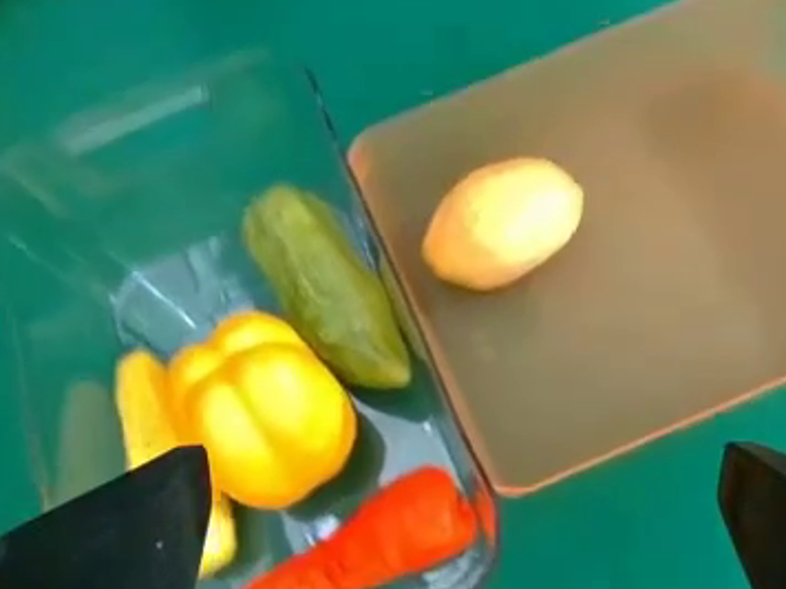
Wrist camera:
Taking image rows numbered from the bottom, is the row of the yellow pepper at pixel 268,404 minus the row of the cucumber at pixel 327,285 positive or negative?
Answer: negative
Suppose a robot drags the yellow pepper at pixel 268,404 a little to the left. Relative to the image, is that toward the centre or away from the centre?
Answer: away from the centre
